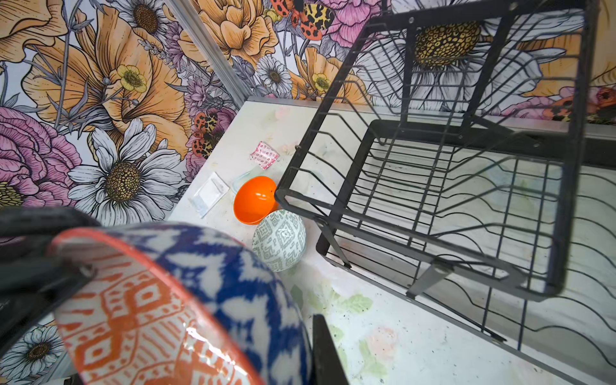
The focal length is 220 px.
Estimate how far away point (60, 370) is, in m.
0.591
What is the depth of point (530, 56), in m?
0.339
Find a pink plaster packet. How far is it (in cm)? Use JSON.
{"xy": [264, 155], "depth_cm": 61.6}
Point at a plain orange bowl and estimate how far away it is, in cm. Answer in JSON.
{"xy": [255, 203], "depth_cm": 53.6}
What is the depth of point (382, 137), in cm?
44.3
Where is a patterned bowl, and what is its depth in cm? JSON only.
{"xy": [279, 239], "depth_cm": 48.6}
